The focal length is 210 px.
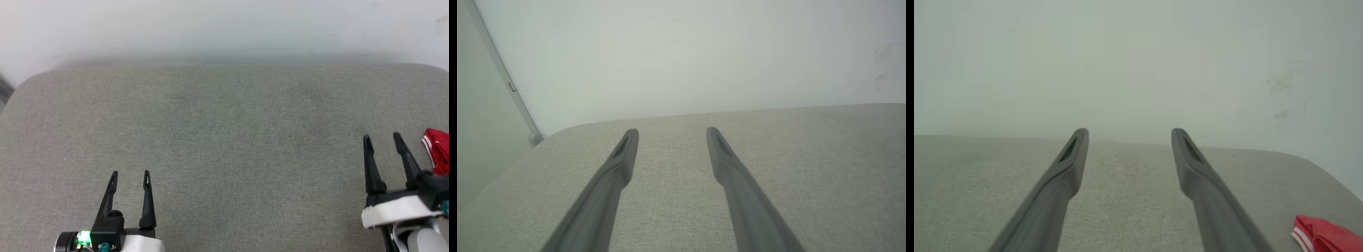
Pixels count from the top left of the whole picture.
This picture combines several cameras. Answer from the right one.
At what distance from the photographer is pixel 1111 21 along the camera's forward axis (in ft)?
1.741

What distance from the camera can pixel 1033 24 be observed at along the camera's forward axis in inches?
21.66

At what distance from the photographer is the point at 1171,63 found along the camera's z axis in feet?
1.836

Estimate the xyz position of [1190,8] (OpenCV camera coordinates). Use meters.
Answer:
(0.125, -0.283, 0.506)

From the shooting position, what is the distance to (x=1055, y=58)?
58.0cm

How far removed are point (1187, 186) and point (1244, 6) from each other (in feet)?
1.827

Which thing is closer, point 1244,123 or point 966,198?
point 966,198

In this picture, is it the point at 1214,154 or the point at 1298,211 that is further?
the point at 1214,154

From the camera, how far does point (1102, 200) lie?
0.297 m

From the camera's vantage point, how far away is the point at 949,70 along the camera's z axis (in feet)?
2.058

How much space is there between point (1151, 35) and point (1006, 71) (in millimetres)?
443

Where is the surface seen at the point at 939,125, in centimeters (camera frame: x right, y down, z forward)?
(-73.3, -0.1, 71.6)

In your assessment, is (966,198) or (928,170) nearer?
(966,198)

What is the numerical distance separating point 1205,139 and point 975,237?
0.568 meters

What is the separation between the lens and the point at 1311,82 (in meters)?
0.546

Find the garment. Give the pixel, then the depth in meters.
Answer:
(1341,247), 0.197 meters

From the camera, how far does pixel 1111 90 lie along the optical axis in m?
0.602

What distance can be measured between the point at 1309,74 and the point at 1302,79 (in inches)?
0.69
